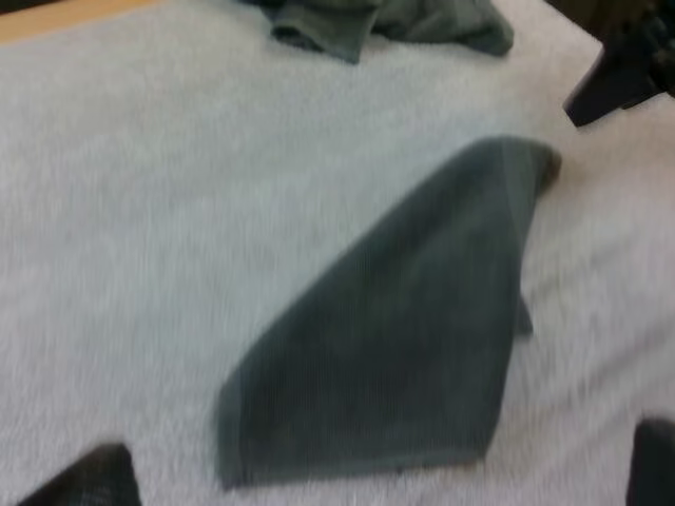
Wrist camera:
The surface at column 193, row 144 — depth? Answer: ~408 mm
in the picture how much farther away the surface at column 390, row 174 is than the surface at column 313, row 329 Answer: ~71 mm
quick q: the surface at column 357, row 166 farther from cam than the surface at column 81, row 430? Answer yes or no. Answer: yes
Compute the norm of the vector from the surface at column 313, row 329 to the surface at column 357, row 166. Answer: ~125 mm
